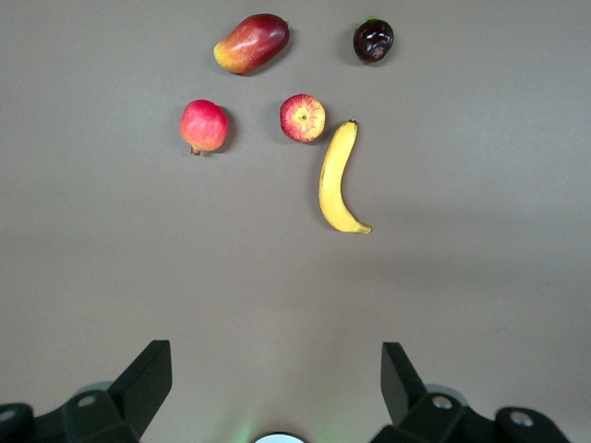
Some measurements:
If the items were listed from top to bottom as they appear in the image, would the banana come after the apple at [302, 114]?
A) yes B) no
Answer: A) yes
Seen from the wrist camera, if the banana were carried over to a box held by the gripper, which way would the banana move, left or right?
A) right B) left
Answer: B) left
